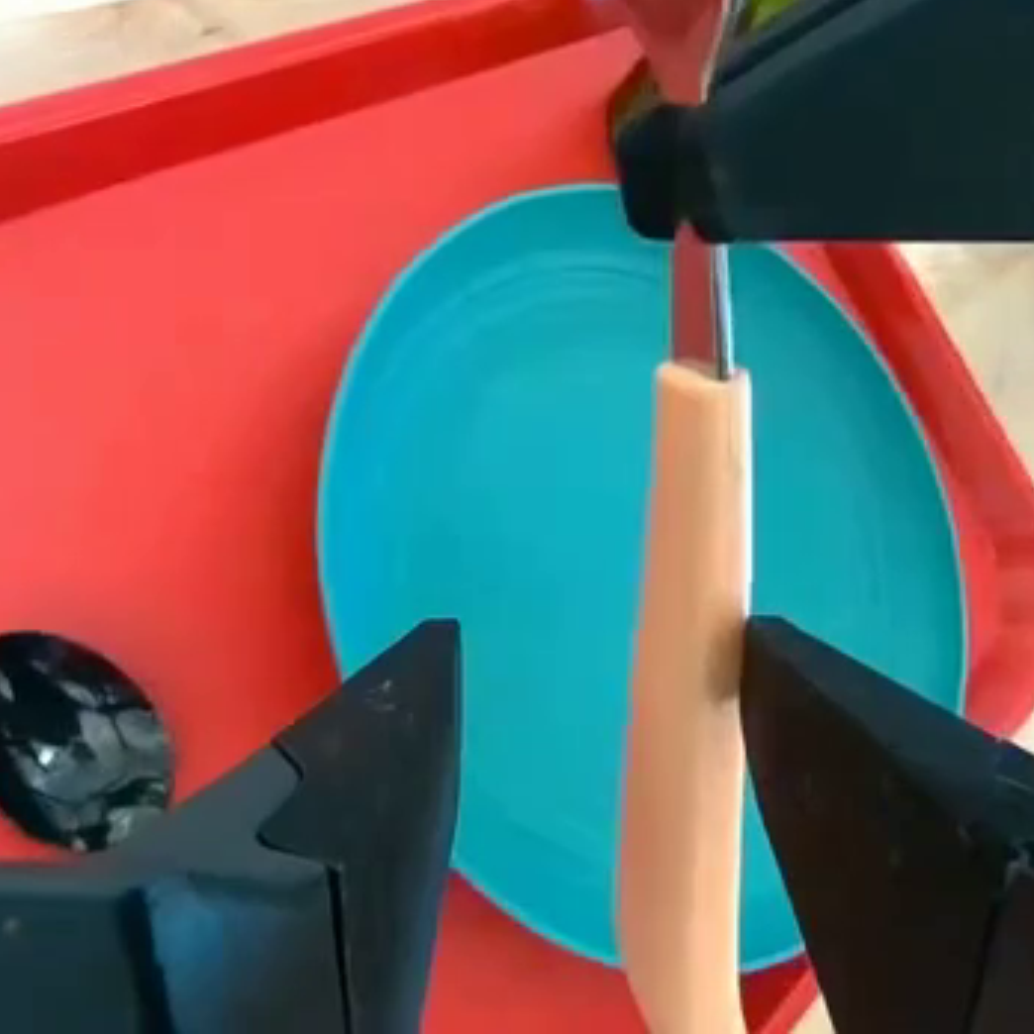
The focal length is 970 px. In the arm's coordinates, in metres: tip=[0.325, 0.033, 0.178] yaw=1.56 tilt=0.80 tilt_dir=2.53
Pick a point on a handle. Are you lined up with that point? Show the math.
Handle: pixel (693, 563)
Where the gripper would land, going straight down: (604, 675)
Offset right in the image ~ 0.004 m
Offset up in the image ~ 0.011 m
Image right, in the arm's axes = (cos(yaw), sin(yaw)) = (cos(1.56), sin(1.56)) = (0.011, 1.000)
Image up, in the arm's axes = (-sin(yaw), cos(yaw)) = (-1.000, 0.011)
Move = offset right * image right + offset up * image up = 0.004 * (0.011, 1.000) + 0.011 * (-1.000, 0.011) = (-0.011, 0.004) m
Target = tip + move = (0.325, 0.033) + (-0.011, 0.004) = (0.314, 0.037) m
Distance to move = sqrt((-0.011)**2 + 0.004**2) = 0.012 m
Lined up (within 0.02 m)? 0.012 < 0.02, so yes
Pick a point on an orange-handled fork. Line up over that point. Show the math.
Orange-handled fork: pixel (687, 649)
Where the gripper would land, going straight down: (604, 675)
Offset right in the image ~ 0.006 m
Offset up in the image ~ 0.002 m
Image right, in the arm's axes = (cos(yaw), sin(yaw)) = (cos(1.56), sin(1.56)) = (0.011, 1.000)
Image up, in the arm's axes = (-sin(yaw), cos(yaw)) = (-1.000, 0.011)
Move = offset right * image right + offset up * image up = 0.006 * (0.011, 1.000) + 0.002 * (-1.000, 0.011) = (-0.002, 0.006) m
Target = tip + move = (0.325, 0.033) + (-0.002, 0.006) = (0.323, 0.039) m
Distance to move = sqrt((-0.002)**2 + 0.006**2) = 0.006 m
Lined up before the move (within 0.02 m)? 0.006 < 0.02, so yes
